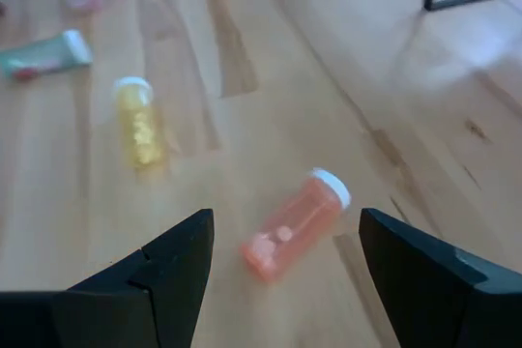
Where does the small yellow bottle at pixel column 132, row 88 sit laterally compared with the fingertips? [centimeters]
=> That's 10.1 centimeters to the left.
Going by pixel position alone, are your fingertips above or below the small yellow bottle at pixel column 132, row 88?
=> The fingertips appear below the small yellow bottle at pixel column 132, row 88 in the camera image.
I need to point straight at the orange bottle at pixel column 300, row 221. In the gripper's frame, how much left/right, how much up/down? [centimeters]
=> You'd move 0.9 centimeters to the right and 3.1 centimeters down.
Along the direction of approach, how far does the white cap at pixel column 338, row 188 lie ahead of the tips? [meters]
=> 0.057 meters forward.
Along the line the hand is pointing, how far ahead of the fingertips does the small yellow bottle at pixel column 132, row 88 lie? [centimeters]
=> Approx. 12.4 centimeters.
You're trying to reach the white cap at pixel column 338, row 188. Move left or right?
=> Right!
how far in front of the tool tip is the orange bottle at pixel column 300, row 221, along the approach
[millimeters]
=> 55 millimeters more.
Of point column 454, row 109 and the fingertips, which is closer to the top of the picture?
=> Point column 454, row 109 is nearer the top of the picture than the fingertips.
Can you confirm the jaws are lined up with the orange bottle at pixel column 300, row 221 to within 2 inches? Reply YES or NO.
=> YES.
